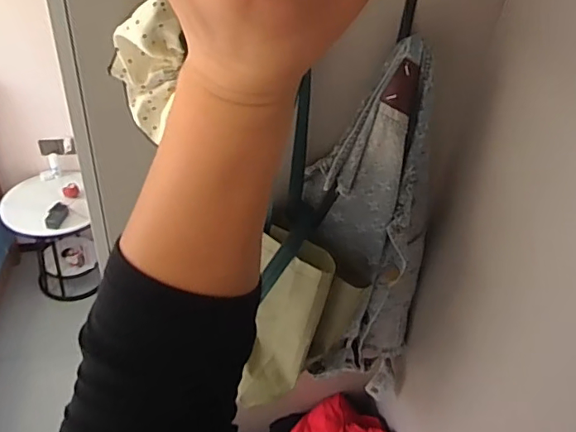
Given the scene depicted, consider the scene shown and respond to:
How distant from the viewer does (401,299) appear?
931 millimetres

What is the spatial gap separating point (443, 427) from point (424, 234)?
34.0cm

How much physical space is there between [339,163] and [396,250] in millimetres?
167

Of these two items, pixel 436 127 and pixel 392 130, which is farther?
pixel 436 127

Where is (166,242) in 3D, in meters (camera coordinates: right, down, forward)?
(-0.060, 0.013, 0.254)

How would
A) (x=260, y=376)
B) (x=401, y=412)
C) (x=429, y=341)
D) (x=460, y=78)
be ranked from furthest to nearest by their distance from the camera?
(x=401, y=412), (x=429, y=341), (x=260, y=376), (x=460, y=78)

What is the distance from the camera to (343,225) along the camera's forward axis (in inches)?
30.87

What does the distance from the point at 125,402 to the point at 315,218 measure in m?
0.513

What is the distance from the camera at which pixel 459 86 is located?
74.4 centimetres

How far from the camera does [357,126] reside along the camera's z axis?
0.680 metres

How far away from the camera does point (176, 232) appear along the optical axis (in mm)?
251

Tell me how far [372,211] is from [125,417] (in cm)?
51.3

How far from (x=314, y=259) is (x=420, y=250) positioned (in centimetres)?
28.0

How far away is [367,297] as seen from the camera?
844 mm

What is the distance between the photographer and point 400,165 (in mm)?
701

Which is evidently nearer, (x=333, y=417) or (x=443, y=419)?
(x=443, y=419)

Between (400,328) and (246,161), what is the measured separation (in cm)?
81.3

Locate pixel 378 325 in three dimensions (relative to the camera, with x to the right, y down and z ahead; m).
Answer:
(0.170, 0.205, 0.956)

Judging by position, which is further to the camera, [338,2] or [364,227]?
[364,227]

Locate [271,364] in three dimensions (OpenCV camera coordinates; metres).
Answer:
(-0.027, 0.249, 0.857)

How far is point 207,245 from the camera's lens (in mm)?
252

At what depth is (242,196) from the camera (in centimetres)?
24.5

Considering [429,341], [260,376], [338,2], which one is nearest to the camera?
[338,2]
